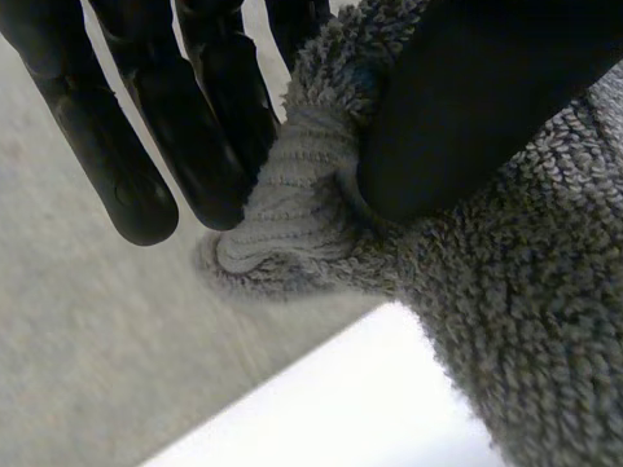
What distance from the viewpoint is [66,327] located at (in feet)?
1.892

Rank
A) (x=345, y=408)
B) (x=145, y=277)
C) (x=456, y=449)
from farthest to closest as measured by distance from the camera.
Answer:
(x=145, y=277), (x=345, y=408), (x=456, y=449)

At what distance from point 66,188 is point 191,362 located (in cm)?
26.4

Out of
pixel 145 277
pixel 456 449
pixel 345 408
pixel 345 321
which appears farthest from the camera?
pixel 345 321

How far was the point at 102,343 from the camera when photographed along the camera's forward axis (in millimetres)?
594

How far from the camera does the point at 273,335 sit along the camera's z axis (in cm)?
69.5

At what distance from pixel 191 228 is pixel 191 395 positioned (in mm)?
214

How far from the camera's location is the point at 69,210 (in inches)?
22.95

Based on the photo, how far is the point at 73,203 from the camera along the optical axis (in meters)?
0.585

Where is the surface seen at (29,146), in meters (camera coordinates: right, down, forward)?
(-0.327, -0.101, 0.566)

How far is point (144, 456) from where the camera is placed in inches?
23.99

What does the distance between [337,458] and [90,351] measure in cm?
32.3

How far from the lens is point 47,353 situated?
0.566 metres

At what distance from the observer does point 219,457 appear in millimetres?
540

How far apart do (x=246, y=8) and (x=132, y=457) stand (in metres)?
0.605

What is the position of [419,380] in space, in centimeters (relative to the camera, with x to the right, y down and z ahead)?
(10.6, 14.7, 51.1)

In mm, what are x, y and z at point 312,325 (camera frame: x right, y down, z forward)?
(1, 130, 722)

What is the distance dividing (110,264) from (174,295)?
8.7 centimetres

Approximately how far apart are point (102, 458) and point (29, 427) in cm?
9.3

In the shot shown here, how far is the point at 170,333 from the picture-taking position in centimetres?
63.1

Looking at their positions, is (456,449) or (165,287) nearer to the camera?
(456,449)

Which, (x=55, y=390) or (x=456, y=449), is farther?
(x=55, y=390)

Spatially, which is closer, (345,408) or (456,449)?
(456,449)
